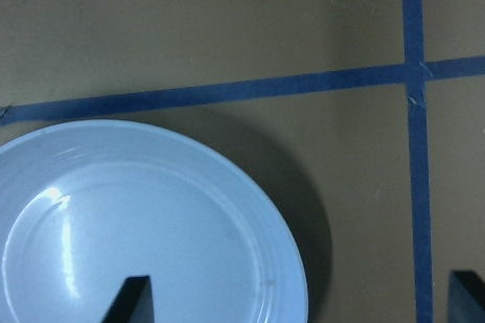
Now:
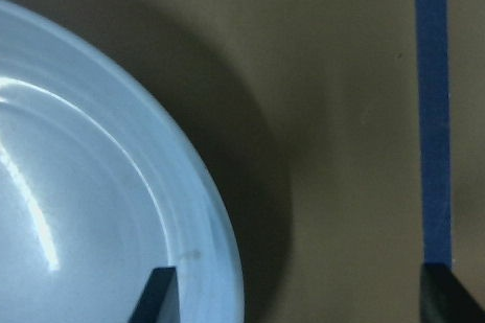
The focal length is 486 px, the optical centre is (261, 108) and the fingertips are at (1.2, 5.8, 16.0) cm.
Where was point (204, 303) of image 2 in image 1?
[275, 315]
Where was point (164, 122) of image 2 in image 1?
[260, 197]
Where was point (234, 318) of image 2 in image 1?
out of view
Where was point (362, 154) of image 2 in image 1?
[376, 217]
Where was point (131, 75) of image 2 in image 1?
[240, 168]
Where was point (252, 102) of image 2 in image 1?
[310, 185]
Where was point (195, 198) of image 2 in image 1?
[275, 246]
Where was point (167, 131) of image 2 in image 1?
[261, 202]
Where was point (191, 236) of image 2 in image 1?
[270, 271]
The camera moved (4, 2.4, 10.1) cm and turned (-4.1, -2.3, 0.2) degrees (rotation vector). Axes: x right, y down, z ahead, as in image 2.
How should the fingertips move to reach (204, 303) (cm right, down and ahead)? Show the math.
Same point in image 1: (275, 315)
Lens distortion: small
Without the rotation = (275, 315) rotated by (4.1, 2.3, -0.2) degrees = (295, 275)
Disparity in x = 295 - 204 = 91 px
Pixels from centre = 295 - 261 = 34 px
Depth = (focal length * move right - pixels from centre * move ahead) / disparity = (486 * 4 - 34 * 10.1) / 91 = (1944 - 343.4) / 91 = 1600.6 / 91 = 17.6 cm
Right of the camera = (x - centre x) * depth / focal length = (204 - 261) * 17.6 / 486 = -2.1 cm
Down from the camera = (y - centre y) * depth / focal length = (303 - 108) * 17.6 / 486 = 7.1 cm
Offset = (right, down, depth) - fingertips = (-2.1, 7.1, 17.6) - (1.2, 5.8, 16.0) = (-3.3, 1.3, 1.6) cm
Would closing now pinch that exact spot? maybe
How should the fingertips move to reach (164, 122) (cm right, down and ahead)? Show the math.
Same point in image 1: (260, 197)
Lens distortion: small
Without the rotation = (260, 197) rotated by (4.1, 2.3, -0.2) degrees = (280, 161)
Disparity in x = 280 - 164 = 116 px
Pixels from centre = 280 - 261 = 19 px
Depth = (focal length * move right - pixels from centre * move ahead) / disparity = (486 * 4 - 19 * 10.1) / 116 = (1944 - 191.9) / 116 = 1752.1 / 116 = 15.1 cm
Right of the camera = (x - centre x) * depth / focal length = (164 - 261) * 15.1 / 486 = -3.0 cm
Down from the camera = (y - centre y) * depth / focal length = (122 - 108) * 15.1 / 486 = 0.4 cm
Offset = (right, down, depth) - fingertips = (-3.0, 0.4, 15.1) - (1.2, 5.8, 16.0) = (-4.2, -5.4, -0.9) cm
Would closing now pinch that exact spot? no
